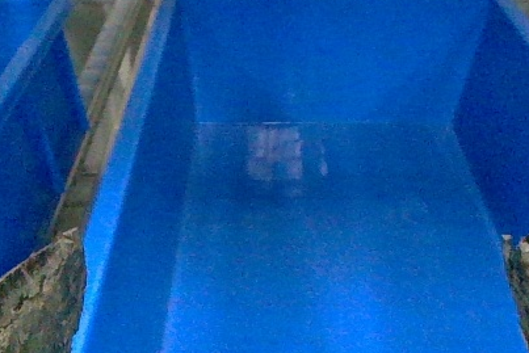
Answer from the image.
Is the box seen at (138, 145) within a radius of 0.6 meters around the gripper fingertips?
yes
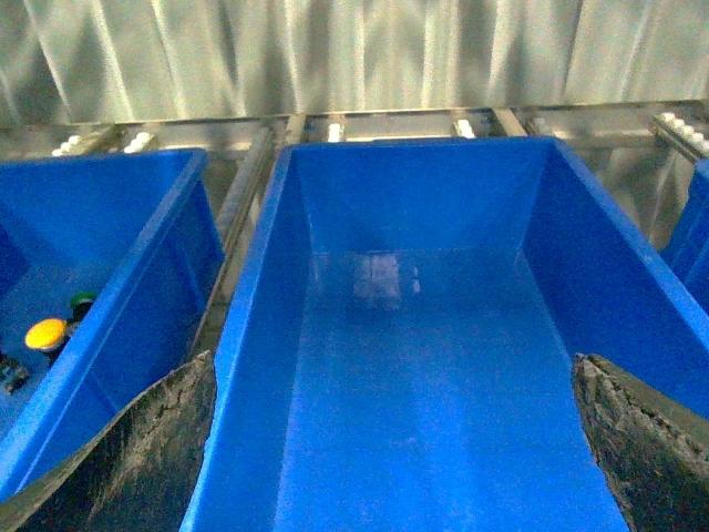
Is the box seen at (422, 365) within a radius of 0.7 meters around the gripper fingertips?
yes
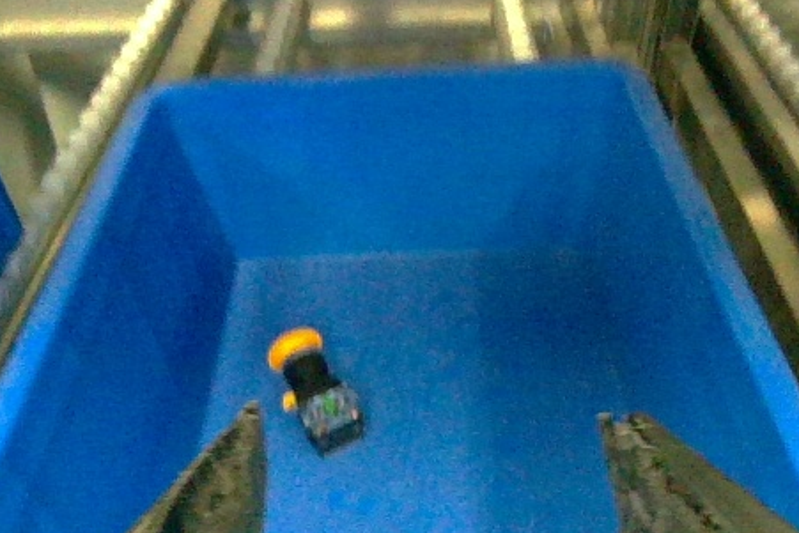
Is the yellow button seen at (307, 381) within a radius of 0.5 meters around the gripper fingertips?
yes
